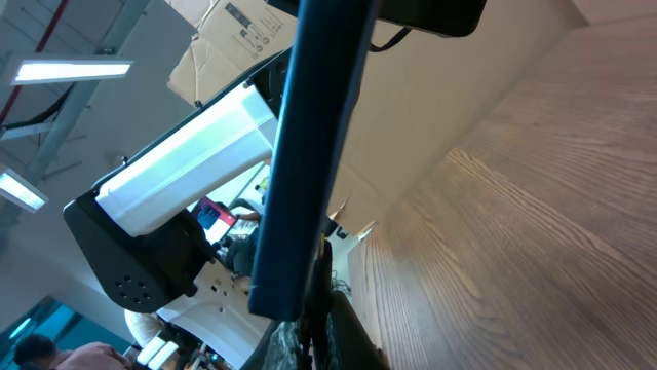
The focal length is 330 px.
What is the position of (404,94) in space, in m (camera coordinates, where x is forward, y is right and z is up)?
(0.829, 0.199, 0.223)

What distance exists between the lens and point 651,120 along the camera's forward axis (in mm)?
441

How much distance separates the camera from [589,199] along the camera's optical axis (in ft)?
1.439

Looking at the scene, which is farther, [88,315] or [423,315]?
[88,315]

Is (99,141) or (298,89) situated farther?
(99,141)

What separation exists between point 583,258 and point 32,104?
152.14 inches

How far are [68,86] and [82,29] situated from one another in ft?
1.706

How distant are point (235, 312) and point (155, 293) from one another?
0.082 metres

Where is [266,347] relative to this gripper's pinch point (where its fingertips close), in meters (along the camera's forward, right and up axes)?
(-0.034, -0.011, 0.005)

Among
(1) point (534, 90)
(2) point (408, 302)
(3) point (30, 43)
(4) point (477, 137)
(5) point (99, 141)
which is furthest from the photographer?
(5) point (99, 141)

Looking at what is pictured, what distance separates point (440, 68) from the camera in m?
0.810

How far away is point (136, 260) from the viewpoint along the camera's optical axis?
301 millimetres

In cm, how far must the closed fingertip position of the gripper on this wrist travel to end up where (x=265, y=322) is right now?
31.3

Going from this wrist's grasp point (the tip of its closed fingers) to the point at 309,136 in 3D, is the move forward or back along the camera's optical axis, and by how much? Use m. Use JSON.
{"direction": "back", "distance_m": 0.045}

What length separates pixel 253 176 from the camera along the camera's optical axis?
3712 millimetres

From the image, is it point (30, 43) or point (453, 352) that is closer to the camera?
point (453, 352)

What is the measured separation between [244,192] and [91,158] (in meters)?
1.619

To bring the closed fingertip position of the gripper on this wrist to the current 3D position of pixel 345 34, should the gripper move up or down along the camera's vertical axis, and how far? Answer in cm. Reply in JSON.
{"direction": "up", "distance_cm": 5.5}

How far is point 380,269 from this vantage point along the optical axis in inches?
29.92

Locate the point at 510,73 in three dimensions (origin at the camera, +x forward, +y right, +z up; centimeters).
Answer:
(80.7, 45.4, 26.9)

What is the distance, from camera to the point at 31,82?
2256 millimetres

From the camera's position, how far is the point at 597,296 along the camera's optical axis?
0.357m

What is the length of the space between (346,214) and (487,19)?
1.940 ft

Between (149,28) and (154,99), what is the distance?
67.7 cm

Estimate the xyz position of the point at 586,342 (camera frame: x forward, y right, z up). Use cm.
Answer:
(33.7, 26.8, -16.4)

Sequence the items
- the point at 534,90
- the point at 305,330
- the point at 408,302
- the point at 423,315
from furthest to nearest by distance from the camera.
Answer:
the point at 534,90 → the point at 408,302 → the point at 423,315 → the point at 305,330

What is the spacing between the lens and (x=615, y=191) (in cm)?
41.6
